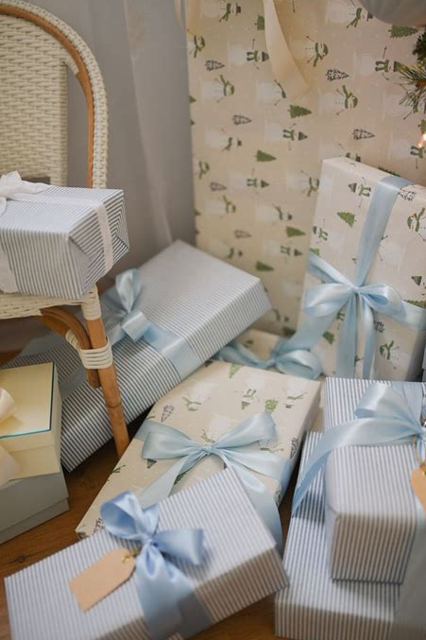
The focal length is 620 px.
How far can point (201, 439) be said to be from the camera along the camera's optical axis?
3.91 ft

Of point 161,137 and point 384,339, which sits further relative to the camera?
point 161,137

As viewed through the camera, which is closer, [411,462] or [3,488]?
[411,462]

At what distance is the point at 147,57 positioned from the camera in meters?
1.46

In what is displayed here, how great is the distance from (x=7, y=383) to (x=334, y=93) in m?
0.85

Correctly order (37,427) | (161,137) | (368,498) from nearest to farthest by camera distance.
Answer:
(368,498), (37,427), (161,137)

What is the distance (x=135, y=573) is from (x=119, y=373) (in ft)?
1.53

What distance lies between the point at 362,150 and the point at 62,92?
625 millimetres

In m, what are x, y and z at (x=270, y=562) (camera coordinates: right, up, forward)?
(0.08, -0.35, 0.90)

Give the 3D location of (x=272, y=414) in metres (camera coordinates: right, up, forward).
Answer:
(0.12, -0.19, 1.21)

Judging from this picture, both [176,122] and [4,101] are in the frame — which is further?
[176,122]

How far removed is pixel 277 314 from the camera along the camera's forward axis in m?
1.58

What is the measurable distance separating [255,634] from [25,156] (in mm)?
1023

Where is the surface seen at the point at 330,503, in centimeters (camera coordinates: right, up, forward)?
(17, -27, 91)

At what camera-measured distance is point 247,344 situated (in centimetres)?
152

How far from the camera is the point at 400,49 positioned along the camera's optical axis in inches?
44.6

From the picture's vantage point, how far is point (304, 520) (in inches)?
41.3

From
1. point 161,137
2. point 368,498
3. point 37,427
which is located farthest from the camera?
point 161,137

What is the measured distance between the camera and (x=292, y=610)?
96 centimetres

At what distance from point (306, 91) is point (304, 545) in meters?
0.87

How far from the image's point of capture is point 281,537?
1.07m

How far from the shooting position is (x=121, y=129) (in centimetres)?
153

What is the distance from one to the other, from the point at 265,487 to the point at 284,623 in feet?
0.70
